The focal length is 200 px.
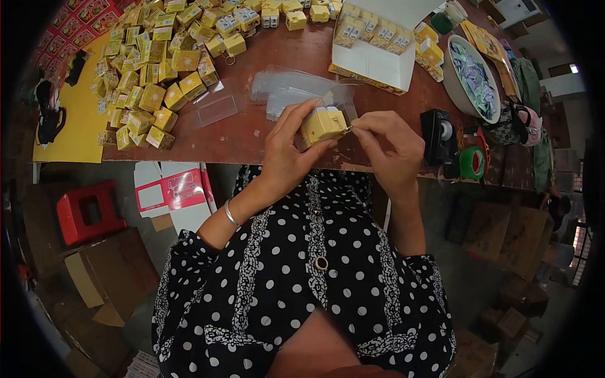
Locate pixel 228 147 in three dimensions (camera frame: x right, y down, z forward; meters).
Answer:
(-0.156, -0.073, 0.392)

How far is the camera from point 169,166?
763 millimetres

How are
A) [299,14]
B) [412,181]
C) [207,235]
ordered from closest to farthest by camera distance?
[412,181], [207,235], [299,14]

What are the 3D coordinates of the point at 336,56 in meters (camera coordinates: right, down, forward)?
(0.088, -0.310, 0.406)

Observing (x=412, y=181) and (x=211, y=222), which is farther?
(x=211, y=222)

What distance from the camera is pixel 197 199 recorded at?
0.777 m

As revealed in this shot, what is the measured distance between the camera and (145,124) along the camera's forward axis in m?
0.299

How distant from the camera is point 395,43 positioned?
377 mm

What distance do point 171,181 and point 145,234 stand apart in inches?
23.30

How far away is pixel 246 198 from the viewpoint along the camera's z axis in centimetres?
29.4

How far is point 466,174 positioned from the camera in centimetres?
45.9

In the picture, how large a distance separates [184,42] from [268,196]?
38.4 centimetres

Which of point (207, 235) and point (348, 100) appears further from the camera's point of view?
point (348, 100)

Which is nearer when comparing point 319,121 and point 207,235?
point 319,121

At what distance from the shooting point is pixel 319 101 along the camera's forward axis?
257 mm

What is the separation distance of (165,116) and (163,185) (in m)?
0.573

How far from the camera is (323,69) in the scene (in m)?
0.401

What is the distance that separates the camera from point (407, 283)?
206mm

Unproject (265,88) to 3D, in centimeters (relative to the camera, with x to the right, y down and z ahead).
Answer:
(-7.7, -20.2, 38.6)

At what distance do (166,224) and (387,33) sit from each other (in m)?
1.177

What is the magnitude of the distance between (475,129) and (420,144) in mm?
479

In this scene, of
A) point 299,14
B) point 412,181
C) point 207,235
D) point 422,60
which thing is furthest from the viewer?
point 422,60

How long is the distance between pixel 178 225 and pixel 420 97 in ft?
3.571
